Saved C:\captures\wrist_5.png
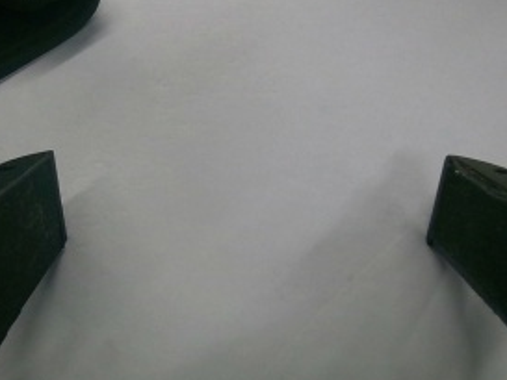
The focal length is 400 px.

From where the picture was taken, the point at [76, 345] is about 8.7 centimeters away.
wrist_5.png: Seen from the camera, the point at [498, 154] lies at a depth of 12.0 centimeters.
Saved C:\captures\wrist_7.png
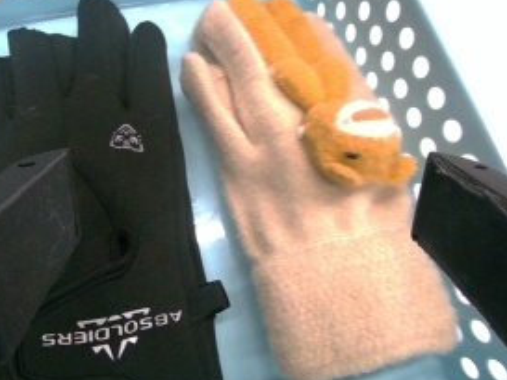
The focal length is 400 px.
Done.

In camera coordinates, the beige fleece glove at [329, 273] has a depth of 16.3 centimeters.
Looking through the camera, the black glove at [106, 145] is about 16.6 centimeters away.
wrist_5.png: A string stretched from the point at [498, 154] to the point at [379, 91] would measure 3.7 centimeters.
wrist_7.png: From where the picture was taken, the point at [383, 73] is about 19.3 centimeters away.
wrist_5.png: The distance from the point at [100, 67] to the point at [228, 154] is 4.8 centimeters.
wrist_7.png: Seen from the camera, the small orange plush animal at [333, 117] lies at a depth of 16.4 centimeters.
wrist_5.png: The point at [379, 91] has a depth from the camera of 12.4 centimeters.
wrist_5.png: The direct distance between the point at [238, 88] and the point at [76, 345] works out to 8.1 centimeters.
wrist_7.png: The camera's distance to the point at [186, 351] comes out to 15.5 centimeters.
